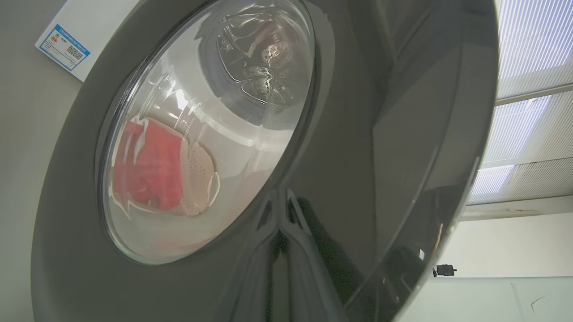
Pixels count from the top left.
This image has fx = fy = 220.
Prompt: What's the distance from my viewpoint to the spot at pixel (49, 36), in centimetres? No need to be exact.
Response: Its depth is about 41 cm.

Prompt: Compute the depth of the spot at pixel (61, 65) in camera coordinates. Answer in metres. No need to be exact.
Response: Depth: 0.45 m.

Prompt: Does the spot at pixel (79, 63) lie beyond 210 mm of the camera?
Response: yes

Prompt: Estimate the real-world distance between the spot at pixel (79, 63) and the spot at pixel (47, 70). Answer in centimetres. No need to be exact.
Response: My estimate is 6 cm.

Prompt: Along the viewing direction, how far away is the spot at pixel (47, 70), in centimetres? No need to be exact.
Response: The camera is 43 cm from the spot at pixel (47, 70).

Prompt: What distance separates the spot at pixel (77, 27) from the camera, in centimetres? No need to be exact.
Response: It's 38 cm away.

